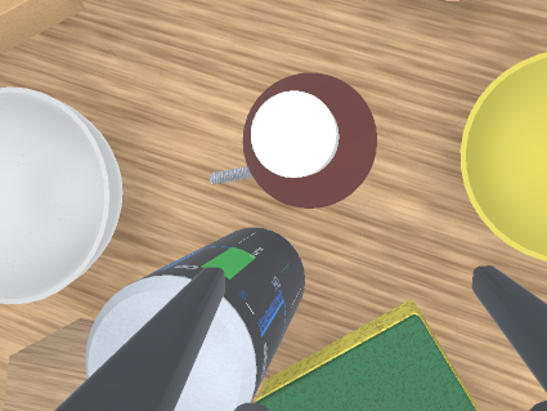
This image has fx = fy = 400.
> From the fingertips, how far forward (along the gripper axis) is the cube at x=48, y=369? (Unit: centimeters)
8.2 centimeters
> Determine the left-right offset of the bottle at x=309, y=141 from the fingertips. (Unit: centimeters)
Left: 1.2 centimeters
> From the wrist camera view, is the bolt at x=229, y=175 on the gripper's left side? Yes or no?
Yes
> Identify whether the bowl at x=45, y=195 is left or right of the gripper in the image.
Left
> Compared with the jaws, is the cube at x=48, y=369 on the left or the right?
Left
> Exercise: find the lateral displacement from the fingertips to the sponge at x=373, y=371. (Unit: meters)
Right: 0.022 meters
